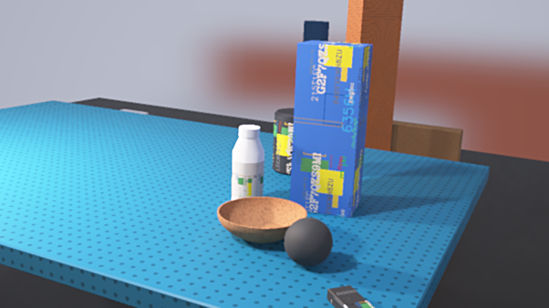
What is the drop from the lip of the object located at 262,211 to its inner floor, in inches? 1
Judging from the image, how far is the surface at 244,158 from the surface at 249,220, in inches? 4
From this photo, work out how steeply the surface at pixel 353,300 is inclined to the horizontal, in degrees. 0
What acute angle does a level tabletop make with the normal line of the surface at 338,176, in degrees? 0
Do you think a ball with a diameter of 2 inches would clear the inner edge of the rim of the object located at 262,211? yes
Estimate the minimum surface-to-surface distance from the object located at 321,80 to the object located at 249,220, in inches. 2
